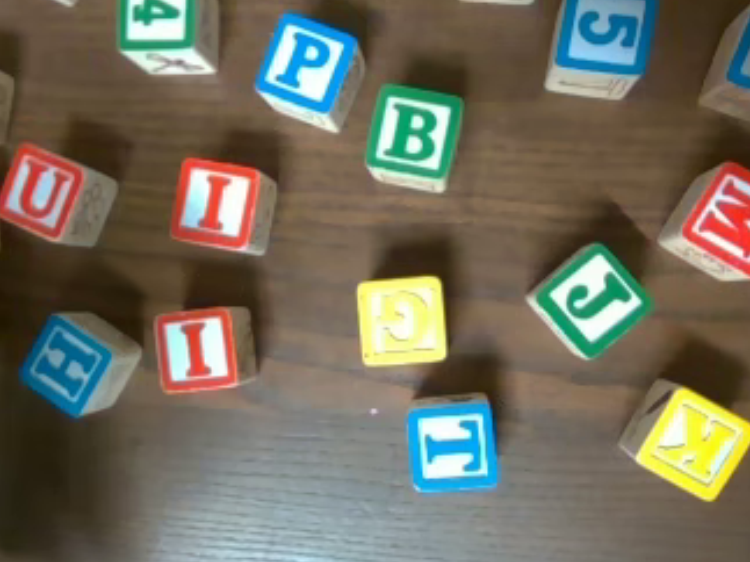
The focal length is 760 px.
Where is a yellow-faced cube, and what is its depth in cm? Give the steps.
Location: (402, 307)
Edge pixels: (398, 278), (405, 364)
Apparent span = √((405 − 398)² + (364 − 278)²) = 86 px
Real span ≈ 3.1 cm
Distance from the camera = focal length × real span ÷ apparent span = 760 × 3.1 ÷ 86 = 27.4 cm
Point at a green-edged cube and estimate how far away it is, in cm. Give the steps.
Location: (588, 298)
Edge pixels: (559, 266), (621, 336)
Apparent span = √((621 − 559)² + (336 − 266)²) = 94 px
Real span ≈ 3.2 cm
Distance from the camera = focal length × real span ÷ apparent span = 760 × 3.2 ÷ 94 = 25.9 cm
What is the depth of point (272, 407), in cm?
30.9
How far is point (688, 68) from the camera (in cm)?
27.9
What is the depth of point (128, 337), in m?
0.316
